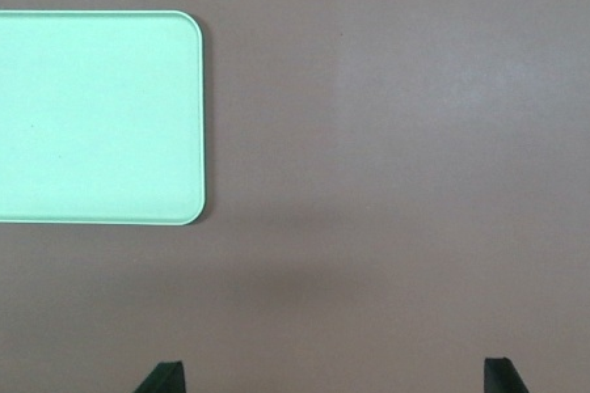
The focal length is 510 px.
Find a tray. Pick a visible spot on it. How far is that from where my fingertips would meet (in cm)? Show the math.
Where the fingertips would meet: pixel (335, 367), depth ≈ 16.4 cm
Tray: pixel (75, 105), depth ≈ 63.7 cm
Forward = object depth - fingertip depth = 63.7 - 16.4 = 47.3 cm
Right of the fingertips ≈ -36.1 cm
Down from the fingertips ≈ -15.8 cm
Distance = √(forward² + right² + down²) = √(47.3² + (-36.1)² + (-15.8)²) = 61.6 cm
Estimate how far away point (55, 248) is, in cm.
66.1
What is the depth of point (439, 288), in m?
0.65
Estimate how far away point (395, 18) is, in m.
0.62
